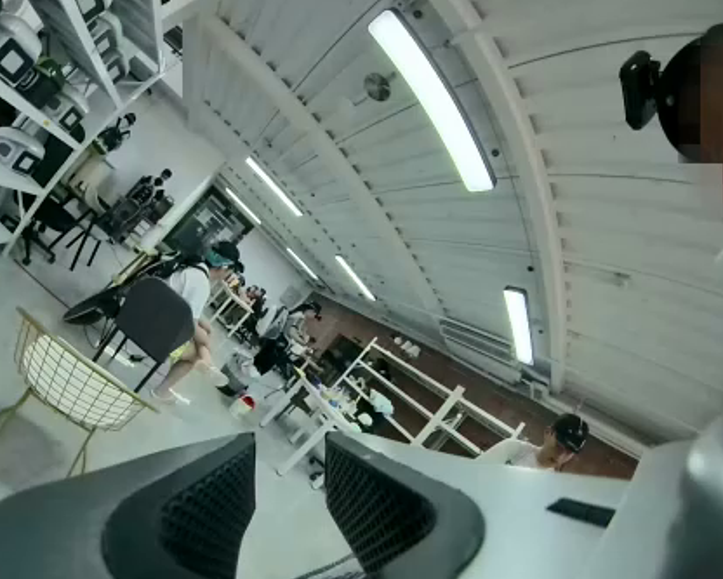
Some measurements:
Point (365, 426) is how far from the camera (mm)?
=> 2561 mm.
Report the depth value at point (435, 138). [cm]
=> 208.8 cm.
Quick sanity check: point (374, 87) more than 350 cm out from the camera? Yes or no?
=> No.
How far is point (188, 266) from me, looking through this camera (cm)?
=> 133.7 cm.
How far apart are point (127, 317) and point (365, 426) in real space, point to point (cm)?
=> 239.0 cm.
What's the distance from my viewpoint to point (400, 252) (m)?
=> 3.789 m.
